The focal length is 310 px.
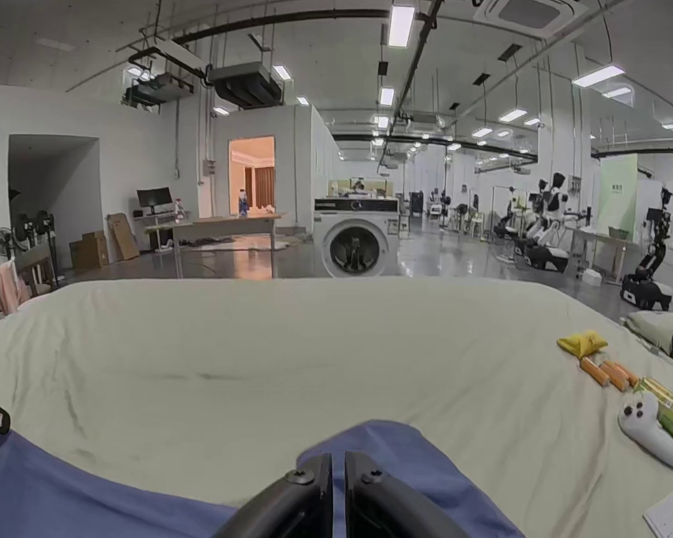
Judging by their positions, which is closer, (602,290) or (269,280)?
(269,280)

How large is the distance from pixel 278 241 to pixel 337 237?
3.921 meters

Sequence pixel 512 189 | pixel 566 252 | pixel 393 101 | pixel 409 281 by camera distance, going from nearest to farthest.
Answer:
pixel 409 281, pixel 566 252, pixel 512 189, pixel 393 101

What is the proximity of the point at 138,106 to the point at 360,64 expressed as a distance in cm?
569.3

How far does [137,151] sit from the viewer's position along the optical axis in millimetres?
5189

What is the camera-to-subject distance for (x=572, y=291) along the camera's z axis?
3033 mm

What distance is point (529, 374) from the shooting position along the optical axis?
42.9cm

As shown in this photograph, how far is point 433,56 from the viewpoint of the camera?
23.058 ft

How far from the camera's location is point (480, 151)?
7.161 metres

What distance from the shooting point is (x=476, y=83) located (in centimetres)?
739.1

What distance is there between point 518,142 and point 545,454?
9192 millimetres

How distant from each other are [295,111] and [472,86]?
16.594 ft

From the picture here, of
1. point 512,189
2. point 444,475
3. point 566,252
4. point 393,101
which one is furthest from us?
point 393,101

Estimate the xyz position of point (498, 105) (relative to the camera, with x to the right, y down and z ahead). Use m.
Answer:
(4.297, -4.661, 7.110)

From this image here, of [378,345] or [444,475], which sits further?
[378,345]

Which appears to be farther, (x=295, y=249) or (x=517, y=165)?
(x=517, y=165)

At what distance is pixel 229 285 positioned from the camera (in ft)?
3.087

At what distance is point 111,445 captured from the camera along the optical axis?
10.67 inches

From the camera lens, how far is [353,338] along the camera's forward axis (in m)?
0.573

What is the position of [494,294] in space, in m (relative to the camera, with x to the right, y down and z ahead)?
(0.480, 0.063, 0.864)

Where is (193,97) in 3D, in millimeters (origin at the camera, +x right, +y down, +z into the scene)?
(-3096, -3889, 5801)

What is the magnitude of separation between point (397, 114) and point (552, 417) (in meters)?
8.220

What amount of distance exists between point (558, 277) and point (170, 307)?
15.206ft
